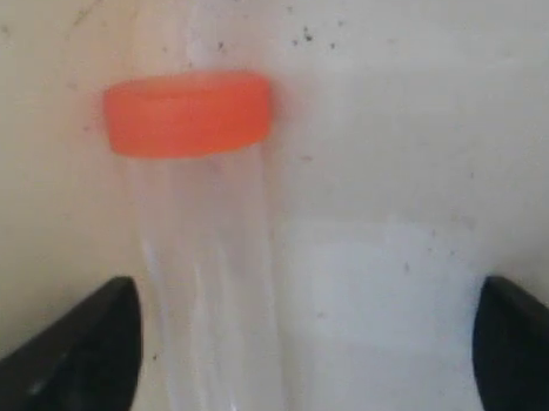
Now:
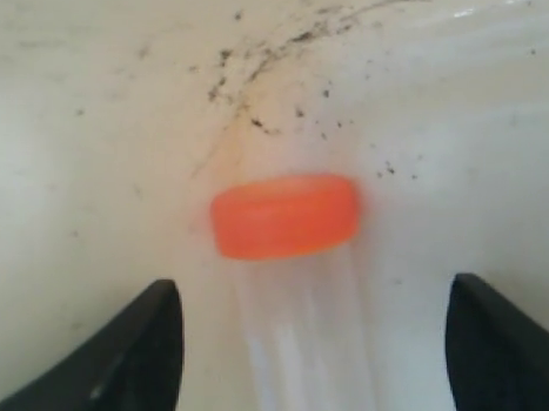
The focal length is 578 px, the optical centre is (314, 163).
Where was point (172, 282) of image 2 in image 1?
on the gripper
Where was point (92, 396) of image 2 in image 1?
on the gripper
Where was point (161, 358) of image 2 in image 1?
on the gripper
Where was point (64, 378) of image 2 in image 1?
on the gripper
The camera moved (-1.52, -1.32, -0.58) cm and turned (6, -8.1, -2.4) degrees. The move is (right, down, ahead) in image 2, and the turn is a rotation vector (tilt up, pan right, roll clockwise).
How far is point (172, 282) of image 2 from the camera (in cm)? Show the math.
Same point in image 1: it moves with the camera, so can't triangulate
Depth: about 11.1 cm
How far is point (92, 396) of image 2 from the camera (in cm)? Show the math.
Same point in image 1: it moves with the camera, so can't triangulate
Depth: about 7.5 cm
